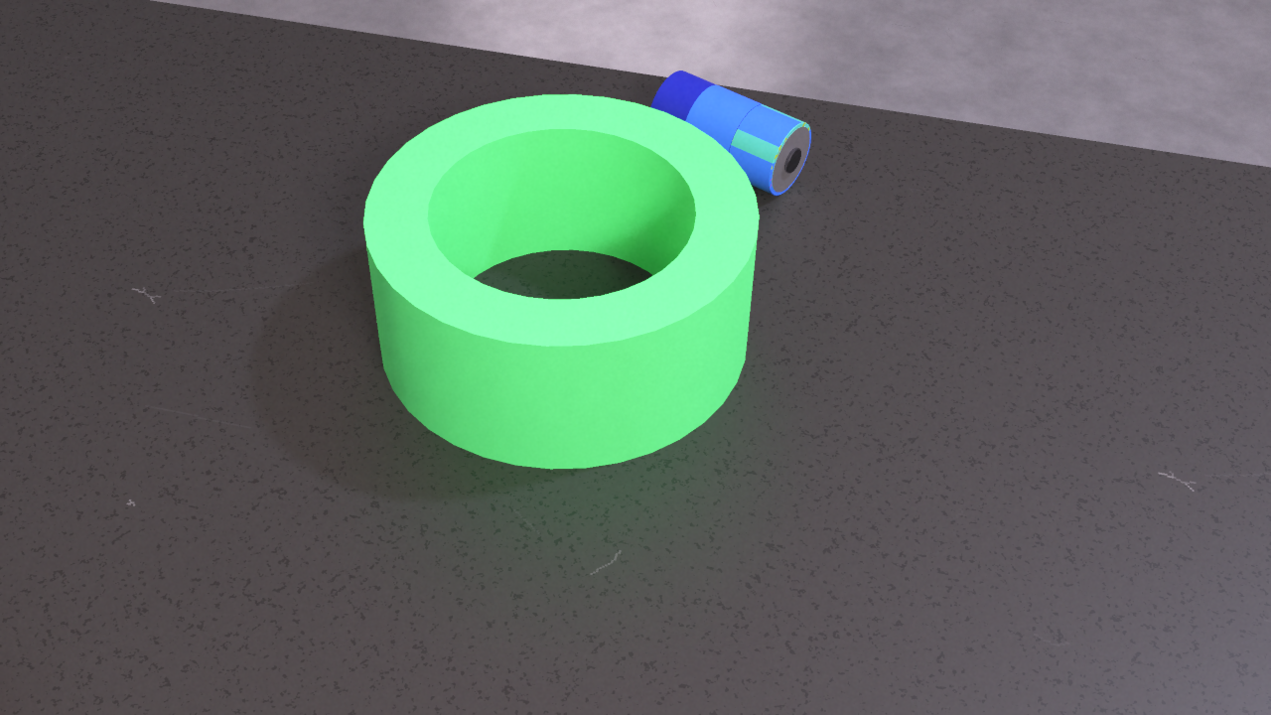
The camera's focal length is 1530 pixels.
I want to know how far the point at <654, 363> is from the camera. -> Roughly 16.1 in.
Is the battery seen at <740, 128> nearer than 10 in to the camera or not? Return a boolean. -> False
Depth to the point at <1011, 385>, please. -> Roughly 17.9 in.
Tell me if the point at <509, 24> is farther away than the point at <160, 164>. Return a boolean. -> True
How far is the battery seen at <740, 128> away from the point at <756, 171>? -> Roughly 0.6 in.
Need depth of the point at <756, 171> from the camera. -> Roughly 19.9 in.
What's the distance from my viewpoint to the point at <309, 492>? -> Roughly 16.6 in.
